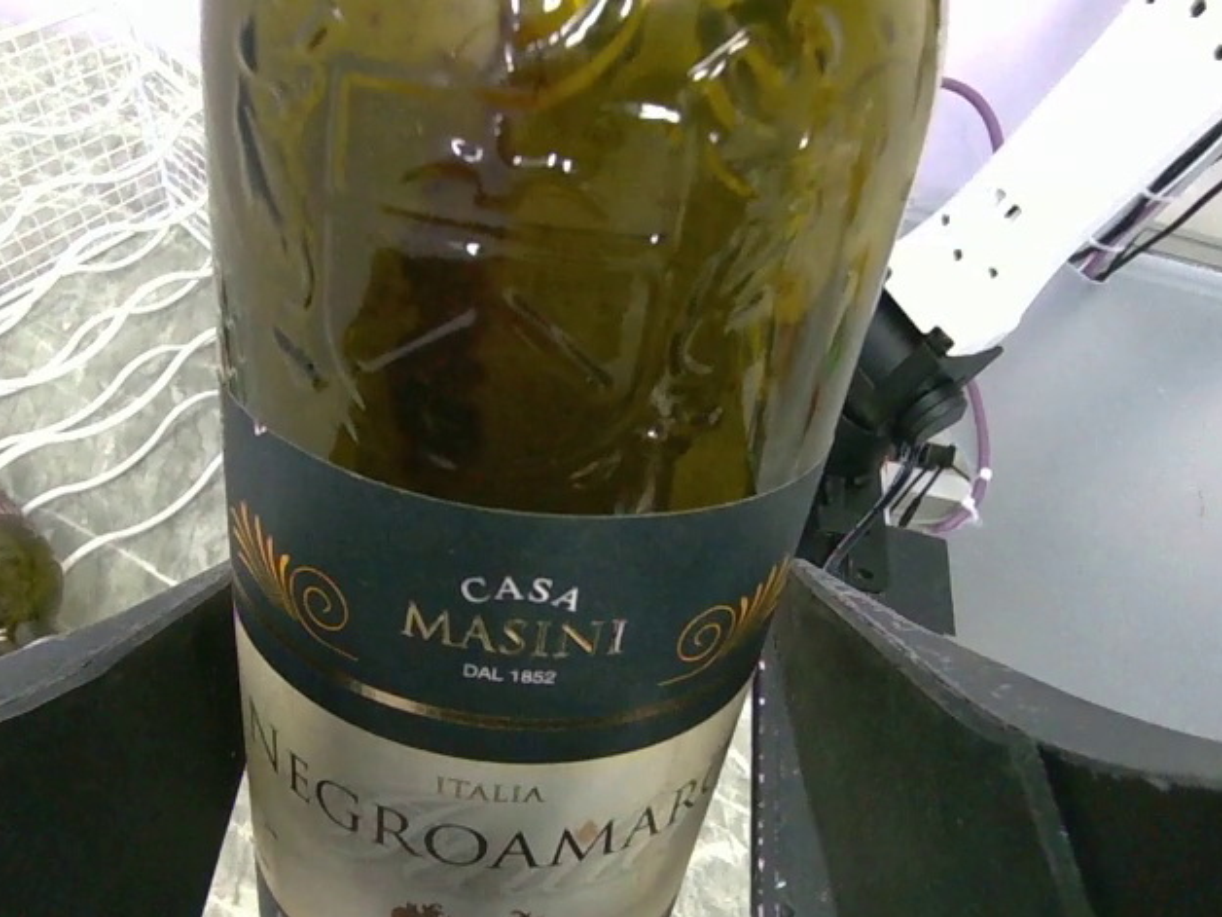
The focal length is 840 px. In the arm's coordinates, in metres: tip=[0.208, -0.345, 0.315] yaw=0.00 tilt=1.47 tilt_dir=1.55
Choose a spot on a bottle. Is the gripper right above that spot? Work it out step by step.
Bottle: pixel (559, 195)
Where the gripper would land: (448, 852)
Gap right in the picture ≈ -0.008 m (measured parallel to the ground, though from here the point appears right of the landing spot)
Gap up in the picture ≈ -0.015 m (measured parallel to the ground, though from here the point appears above the landing spot)
Picture right, in the arm's axes = (cos(yaw), sin(yaw)) = (cos(0.00), sin(0.00)) = (1.000, 0.000)
Picture up, in the arm's axes = (-sin(yaw), cos(yaw)) = (0.000, 1.000)
Move = gap right * picture right + gap up * picture up = -0.008 * (1.000, 0.000) + (-0.015) * (0.000, 1.000) = (-0.008, -0.015) m
Target = tip + move = (0.208, -0.345) + (-0.008, -0.015) = (0.200, -0.360) m
Distance to move = sqrt((-0.008)^2 + (-0.015)^2) = 0.017 m
Lined up (within 0.02 m)? 0.017 < 0.02, so yes
